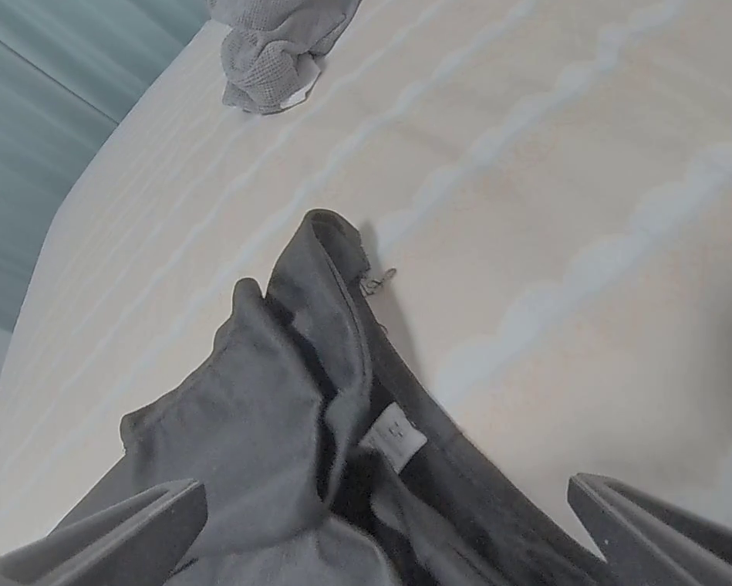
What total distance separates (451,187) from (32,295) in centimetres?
113.9

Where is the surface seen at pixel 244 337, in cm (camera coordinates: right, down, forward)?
(-5.7, 2.1, 18.3)

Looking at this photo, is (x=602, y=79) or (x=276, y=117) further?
(x=276, y=117)

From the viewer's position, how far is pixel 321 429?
137mm

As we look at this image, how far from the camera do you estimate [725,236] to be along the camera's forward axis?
9.6 cm

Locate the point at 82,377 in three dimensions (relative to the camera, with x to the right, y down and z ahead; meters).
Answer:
(-0.296, 0.088, 0.361)

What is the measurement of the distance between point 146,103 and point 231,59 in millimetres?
828

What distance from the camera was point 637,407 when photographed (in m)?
0.097

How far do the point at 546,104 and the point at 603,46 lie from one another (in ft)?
0.143

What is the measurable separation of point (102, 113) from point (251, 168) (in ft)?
4.912

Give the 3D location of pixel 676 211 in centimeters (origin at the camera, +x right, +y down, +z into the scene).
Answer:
(10.2, -2.7, 10.9)

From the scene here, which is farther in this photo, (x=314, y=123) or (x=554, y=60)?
(x=314, y=123)

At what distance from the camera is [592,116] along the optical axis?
0.462 ft

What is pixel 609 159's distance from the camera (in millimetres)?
130

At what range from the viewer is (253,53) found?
0.911 ft

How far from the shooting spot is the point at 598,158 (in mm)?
133

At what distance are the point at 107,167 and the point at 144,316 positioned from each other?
2.357ft

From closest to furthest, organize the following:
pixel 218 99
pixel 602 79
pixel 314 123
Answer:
pixel 602 79 → pixel 314 123 → pixel 218 99

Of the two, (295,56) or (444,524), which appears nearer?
(444,524)

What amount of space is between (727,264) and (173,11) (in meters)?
1.613

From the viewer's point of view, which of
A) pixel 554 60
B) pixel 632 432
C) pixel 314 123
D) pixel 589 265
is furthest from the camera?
pixel 314 123

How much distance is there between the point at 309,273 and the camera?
16.4 cm

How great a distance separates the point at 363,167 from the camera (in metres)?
0.213
